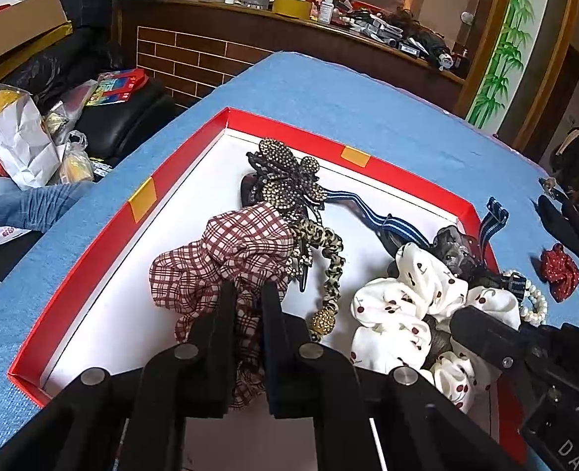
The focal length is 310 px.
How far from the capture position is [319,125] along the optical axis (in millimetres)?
358

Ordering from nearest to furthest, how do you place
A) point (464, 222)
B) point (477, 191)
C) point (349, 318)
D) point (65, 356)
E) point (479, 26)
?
point (65, 356), point (349, 318), point (464, 222), point (477, 191), point (479, 26)

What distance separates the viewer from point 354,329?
167mm

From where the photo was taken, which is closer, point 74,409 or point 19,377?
point 74,409

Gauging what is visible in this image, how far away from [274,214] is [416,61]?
0.79 meters

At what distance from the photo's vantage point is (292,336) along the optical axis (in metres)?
0.09

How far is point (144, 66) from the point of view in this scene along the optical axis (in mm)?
885

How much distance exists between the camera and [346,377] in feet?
0.24

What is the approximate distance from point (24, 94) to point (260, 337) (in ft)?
2.52

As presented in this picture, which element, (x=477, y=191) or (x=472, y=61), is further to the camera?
(x=472, y=61)

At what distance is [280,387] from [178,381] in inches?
1.03

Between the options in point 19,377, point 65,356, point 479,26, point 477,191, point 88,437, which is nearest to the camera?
point 88,437

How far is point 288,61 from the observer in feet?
1.82

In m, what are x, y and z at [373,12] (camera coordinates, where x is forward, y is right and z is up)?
(0.725, 0.283, 0.670)

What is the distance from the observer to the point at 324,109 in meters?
0.40

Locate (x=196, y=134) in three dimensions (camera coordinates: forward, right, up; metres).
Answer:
(0.213, -0.069, 0.076)

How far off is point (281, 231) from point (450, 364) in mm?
103

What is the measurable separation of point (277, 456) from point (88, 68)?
1.06 metres

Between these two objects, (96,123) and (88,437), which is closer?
(88,437)

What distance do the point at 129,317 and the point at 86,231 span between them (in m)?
0.07

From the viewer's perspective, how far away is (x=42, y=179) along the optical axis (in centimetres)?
51.3

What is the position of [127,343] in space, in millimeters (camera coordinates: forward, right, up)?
(127, -77, -54)

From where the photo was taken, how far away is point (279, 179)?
0.542ft
